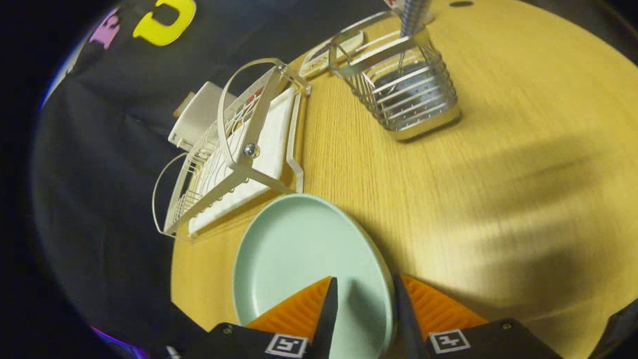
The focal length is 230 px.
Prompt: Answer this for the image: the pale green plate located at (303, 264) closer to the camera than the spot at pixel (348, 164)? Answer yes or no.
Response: yes

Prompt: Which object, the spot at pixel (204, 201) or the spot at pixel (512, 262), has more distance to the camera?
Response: the spot at pixel (204, 201)

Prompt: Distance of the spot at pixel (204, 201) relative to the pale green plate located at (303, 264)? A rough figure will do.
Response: 17cm

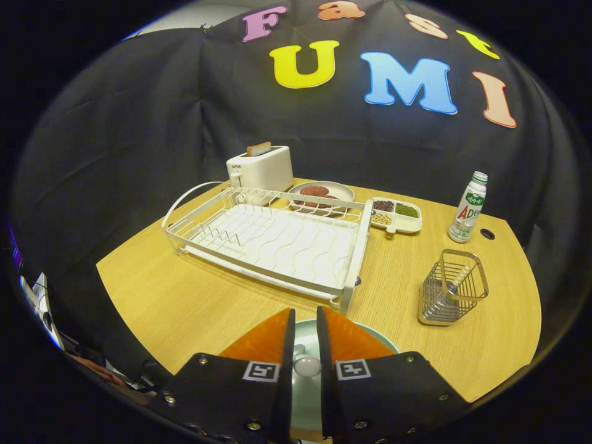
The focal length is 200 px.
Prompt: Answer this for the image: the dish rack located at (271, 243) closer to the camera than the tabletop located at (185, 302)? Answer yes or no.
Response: no

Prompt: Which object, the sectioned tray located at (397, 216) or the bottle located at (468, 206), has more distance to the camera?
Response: the sectioned tray

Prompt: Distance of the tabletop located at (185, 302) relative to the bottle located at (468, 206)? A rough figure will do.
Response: 62cm

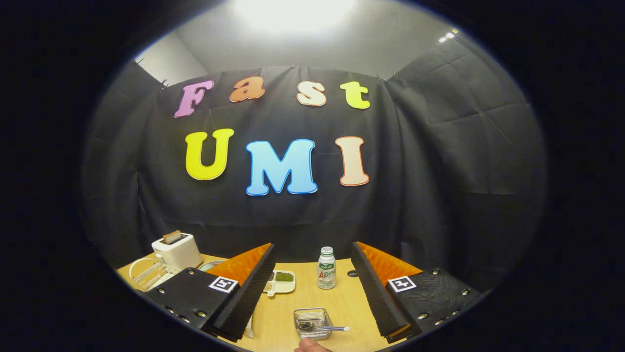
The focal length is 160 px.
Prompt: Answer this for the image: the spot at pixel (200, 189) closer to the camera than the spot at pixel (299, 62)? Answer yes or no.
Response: yes

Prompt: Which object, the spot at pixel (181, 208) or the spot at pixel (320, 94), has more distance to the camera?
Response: the spot at pixel (320, 94)

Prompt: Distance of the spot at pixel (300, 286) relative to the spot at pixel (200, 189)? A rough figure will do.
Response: 70cm

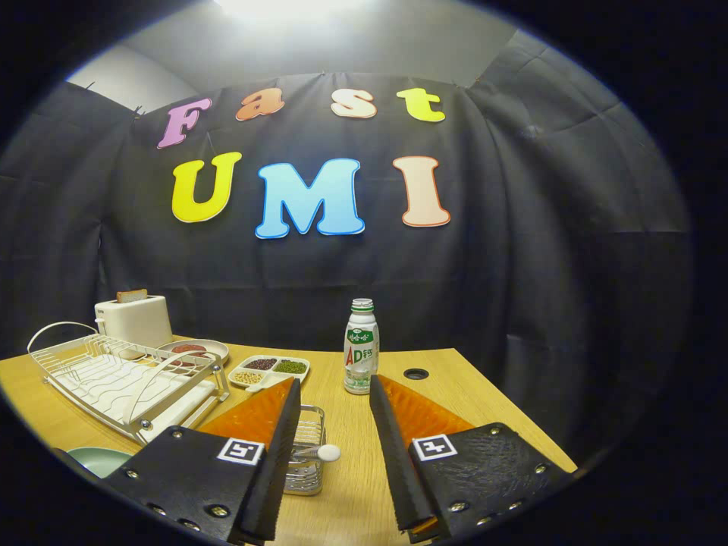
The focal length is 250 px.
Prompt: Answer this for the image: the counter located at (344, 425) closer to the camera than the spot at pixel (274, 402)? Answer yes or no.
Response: no

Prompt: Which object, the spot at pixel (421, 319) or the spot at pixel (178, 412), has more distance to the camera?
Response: the spot at pixel (421, 319)

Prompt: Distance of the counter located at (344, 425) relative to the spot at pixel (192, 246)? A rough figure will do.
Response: 79cm

